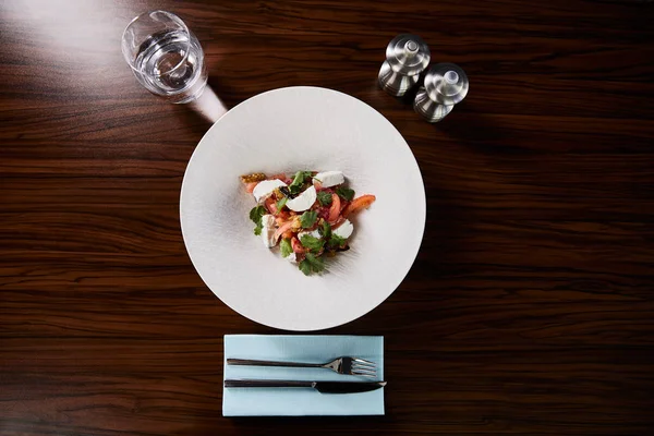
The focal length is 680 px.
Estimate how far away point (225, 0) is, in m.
0.912
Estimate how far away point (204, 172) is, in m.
0.826
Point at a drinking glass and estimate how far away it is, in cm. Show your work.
Pixel: (165, 56)
Edges: (135, 17), (196, 97)
Size in the image = √((196 - 135)² + (97 - 17)²) = 101 px
Physical size ≈ 13.2 cm
Depth = focal length × physical size / size in the image = 680 × 13.2 / 101 = 88.9 cm
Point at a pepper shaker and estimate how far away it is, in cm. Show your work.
Pixel: (403, 63)
Edges: (389, 93), (416, 35)
Size in the image = √((416 - 389)² + (93 - 35)²) = 64 px
Physical size ≈ 8.0 cm
Depth = focal length × physical size / size in the image = 680 × 8.0 / 64 = 85.0 cm
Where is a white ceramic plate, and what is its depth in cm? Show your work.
Pixel: (289, 152)
Edges: (193, 261), (411, 154)
Size in the image = √((411 - 193)² + (261 - 154)²) = 243 px
Physical size ≈ 30.0 cm
Depth = focal length × physical size / size in the image = 680 × 30.0 / 243 = 84.0 cm
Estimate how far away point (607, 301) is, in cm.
92.6
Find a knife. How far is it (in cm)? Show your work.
Pixel: (310, 385)
Edges: (225, 383), (385, 385)
Size in the image = √((385 - 225)² + (385 - 383)²) = 160 px
Physical size ≈ 20.7 cm
Depth = focal length × physical size / size in the image = 680 × 20.7 / 160 = 88.0 cm
